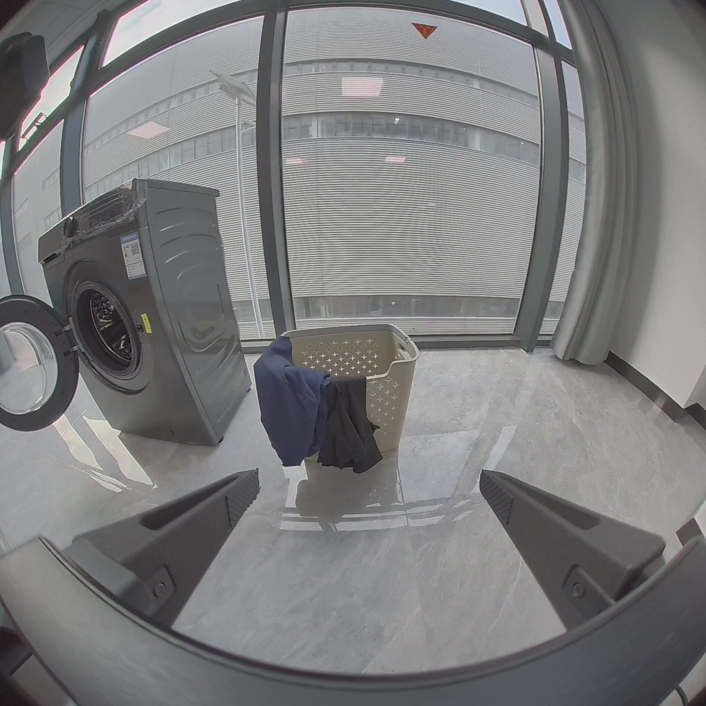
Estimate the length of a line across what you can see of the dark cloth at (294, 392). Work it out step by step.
True span ~ 31.9 cm
Endpoints: (286, 337), (304, 458)
Span in the image = sqrt((304 - 286)**2 + (458 - 337)**2) = 122 px
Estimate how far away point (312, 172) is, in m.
0.979
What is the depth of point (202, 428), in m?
0.671
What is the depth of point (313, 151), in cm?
92.9
